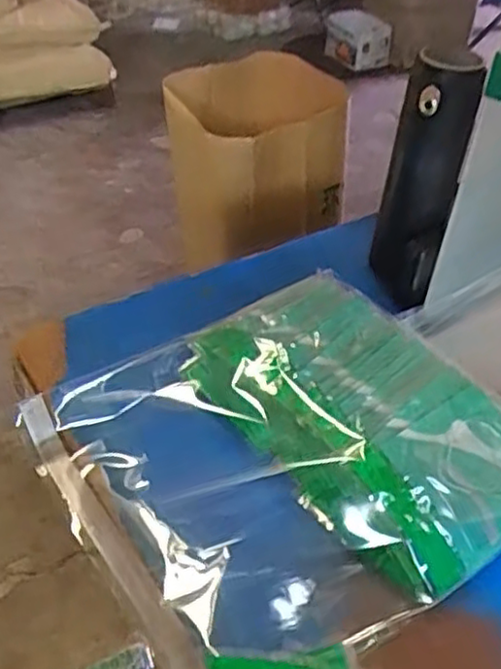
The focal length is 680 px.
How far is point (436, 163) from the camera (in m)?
0.56
